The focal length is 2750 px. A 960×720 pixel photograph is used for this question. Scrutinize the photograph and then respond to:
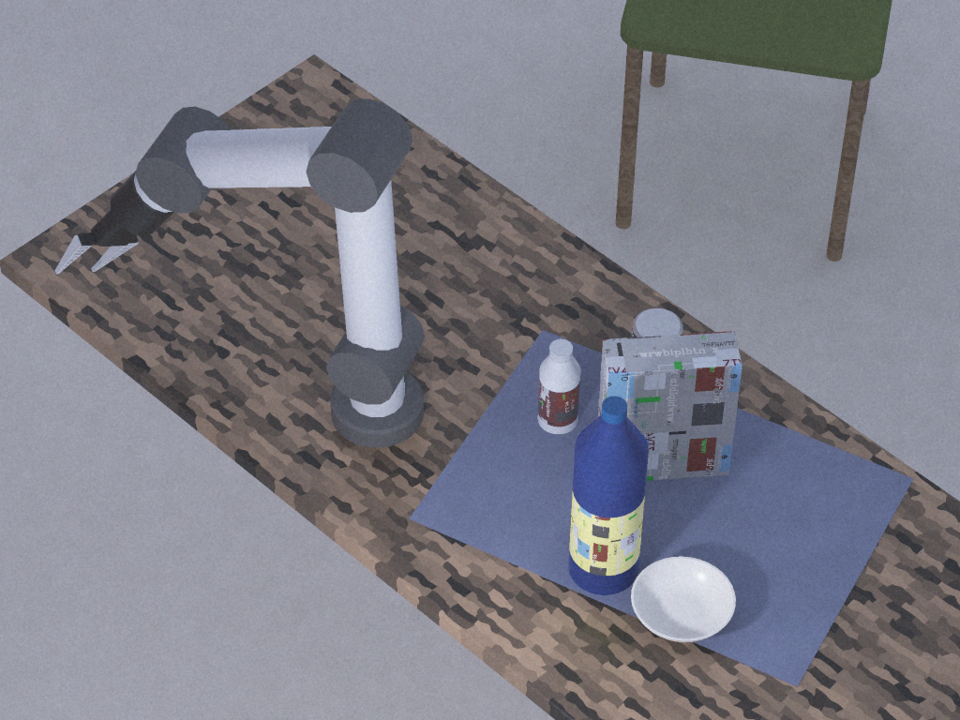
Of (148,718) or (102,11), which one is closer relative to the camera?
(148,718)

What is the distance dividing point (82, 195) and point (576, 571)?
72.87 inches

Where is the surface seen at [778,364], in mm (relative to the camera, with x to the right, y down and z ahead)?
(512, 7, 4711)

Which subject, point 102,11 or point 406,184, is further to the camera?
point 102,11

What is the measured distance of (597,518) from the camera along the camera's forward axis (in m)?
3.310

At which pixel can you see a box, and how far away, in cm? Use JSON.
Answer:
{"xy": [678, 398], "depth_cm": 342.5}

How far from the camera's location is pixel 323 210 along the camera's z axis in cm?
386.4

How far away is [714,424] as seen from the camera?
3.469m

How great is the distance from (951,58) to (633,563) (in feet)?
6.989

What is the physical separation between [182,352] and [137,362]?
0.061 m

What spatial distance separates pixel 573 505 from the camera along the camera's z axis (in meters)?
3.340

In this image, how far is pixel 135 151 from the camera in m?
5.043

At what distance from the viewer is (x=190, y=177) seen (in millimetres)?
3421

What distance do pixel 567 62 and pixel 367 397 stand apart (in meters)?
1.836

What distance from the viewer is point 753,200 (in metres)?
4.974

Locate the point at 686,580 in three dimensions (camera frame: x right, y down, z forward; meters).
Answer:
(0.257, 0.275, 3.423)

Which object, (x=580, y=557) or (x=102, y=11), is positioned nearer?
(x=580, y=557)

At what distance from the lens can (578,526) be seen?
10.976ft
